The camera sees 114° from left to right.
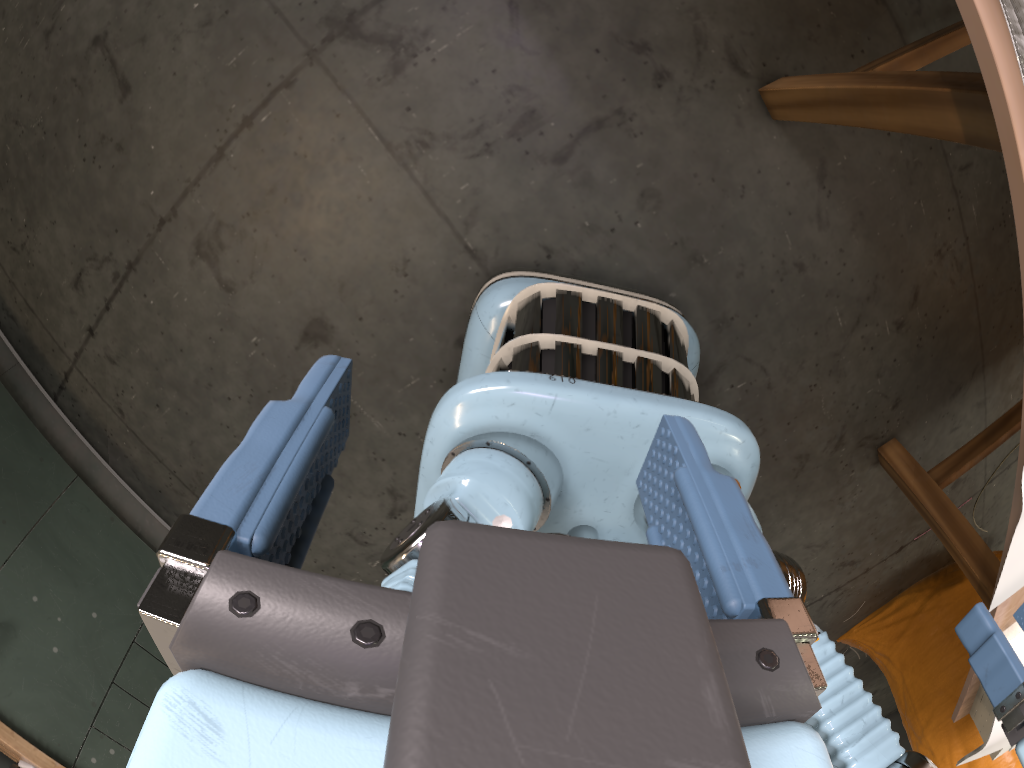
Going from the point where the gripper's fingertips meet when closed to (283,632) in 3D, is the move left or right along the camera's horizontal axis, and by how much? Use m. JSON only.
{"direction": "left", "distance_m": 0.027}

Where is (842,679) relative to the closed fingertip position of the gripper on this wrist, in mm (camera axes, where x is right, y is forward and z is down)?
(377, 277, 322)

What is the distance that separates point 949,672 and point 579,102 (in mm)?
2084

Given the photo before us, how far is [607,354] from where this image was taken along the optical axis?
799 millimetres

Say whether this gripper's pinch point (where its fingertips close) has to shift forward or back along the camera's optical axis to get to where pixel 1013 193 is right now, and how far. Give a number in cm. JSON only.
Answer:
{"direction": "forward", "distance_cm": 6.1}

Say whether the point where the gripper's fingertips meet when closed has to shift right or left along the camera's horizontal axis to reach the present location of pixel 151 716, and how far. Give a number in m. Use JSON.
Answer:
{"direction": "left", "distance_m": 0.040}

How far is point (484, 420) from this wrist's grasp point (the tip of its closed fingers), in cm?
50.8

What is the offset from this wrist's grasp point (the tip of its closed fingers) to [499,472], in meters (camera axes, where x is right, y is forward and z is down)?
(-0.012, 0.454, 0.093)

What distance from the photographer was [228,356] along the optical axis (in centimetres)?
109.5

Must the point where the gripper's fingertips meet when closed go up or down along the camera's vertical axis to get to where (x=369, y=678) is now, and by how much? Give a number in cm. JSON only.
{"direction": "down", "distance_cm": 2.4}

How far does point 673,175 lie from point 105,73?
1268 millimetres

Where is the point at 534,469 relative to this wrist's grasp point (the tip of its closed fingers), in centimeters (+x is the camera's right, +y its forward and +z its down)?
(3.1, 48.6, 9.5)

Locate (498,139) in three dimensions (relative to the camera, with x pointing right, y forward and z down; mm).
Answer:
(-25, 883, -452)

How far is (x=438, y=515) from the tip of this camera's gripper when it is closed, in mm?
388

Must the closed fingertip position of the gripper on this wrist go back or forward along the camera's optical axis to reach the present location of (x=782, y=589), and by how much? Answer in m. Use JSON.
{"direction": "back", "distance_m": 0.064}

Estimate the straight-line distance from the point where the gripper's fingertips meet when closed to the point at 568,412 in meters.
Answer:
0.511

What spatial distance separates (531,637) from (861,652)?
2723 mm

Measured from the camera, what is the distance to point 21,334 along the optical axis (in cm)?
105.1

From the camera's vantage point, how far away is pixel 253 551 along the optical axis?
82mm

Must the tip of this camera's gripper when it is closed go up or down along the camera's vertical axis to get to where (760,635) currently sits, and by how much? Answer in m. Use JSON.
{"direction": "down", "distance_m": 0.029}
